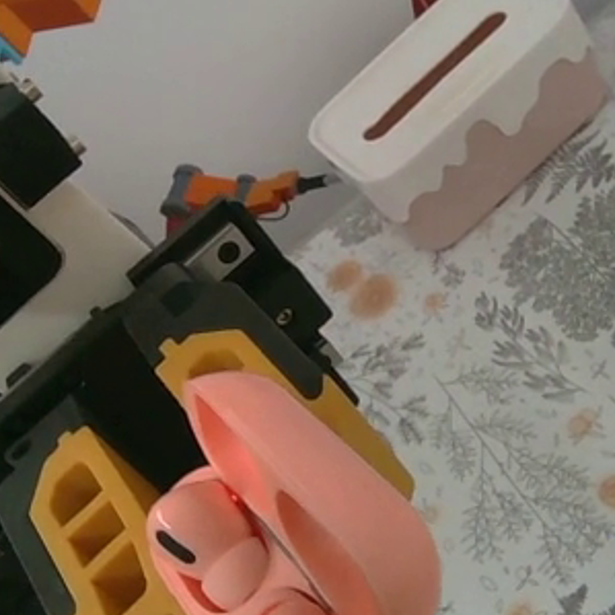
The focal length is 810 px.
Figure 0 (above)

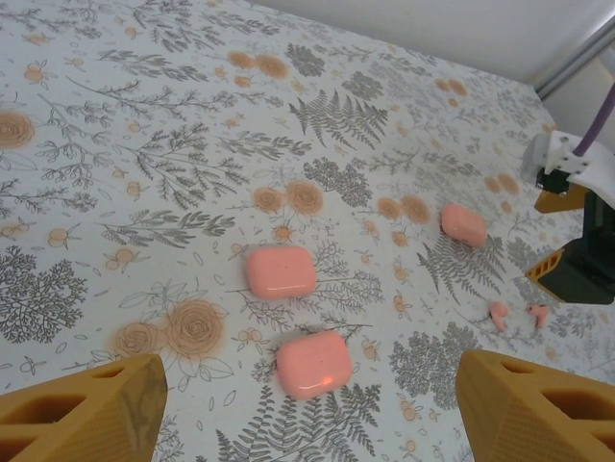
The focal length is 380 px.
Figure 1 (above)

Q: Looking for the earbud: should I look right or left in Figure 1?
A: Right.
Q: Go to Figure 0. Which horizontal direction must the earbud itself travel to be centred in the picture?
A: Right.
